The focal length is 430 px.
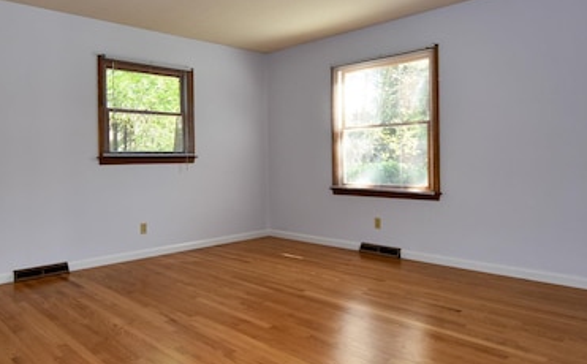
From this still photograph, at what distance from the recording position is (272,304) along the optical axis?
125 inches

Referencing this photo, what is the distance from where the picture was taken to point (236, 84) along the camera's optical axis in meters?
5.67

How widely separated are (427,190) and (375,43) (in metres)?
1.70

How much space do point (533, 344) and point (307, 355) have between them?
4.20ft

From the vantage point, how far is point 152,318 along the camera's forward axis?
2.83 meters

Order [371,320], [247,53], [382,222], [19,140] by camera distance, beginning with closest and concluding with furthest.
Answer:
[371,320], [19,140], [382,222], [247,53]

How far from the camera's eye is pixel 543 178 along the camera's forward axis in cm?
389

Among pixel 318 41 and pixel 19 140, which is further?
pixel 318 41

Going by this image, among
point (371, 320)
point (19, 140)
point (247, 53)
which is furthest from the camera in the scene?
point (247, 53)

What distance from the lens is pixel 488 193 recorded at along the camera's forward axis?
4.19 metres

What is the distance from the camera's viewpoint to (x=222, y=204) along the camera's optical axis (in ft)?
18.1

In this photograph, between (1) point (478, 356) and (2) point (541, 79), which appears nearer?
(1) point (478, 356)

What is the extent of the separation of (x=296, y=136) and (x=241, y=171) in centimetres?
86

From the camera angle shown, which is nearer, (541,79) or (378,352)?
(378,352)

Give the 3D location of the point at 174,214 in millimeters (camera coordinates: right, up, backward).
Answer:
(-1412, -380, -4968)

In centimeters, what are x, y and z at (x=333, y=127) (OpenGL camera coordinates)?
(45, 66, -529)

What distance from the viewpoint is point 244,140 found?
227 inches

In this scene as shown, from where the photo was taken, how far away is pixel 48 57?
3.88 m

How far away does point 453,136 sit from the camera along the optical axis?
14.4ft

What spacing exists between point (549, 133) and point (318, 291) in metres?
2.32

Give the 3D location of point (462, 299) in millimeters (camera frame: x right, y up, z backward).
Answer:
(1228, -871, -3364)

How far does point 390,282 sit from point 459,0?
267 centimetres

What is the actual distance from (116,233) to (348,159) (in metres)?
2.77
